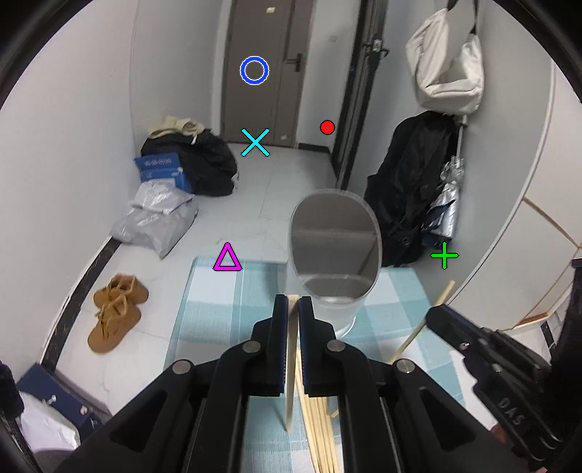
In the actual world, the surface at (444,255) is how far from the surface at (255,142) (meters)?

2.361

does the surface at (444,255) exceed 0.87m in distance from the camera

No

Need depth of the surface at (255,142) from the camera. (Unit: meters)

2.335

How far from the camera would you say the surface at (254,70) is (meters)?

1.765

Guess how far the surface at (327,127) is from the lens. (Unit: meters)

2.176

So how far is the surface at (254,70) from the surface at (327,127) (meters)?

1.028

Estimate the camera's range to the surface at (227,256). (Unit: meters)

1.000

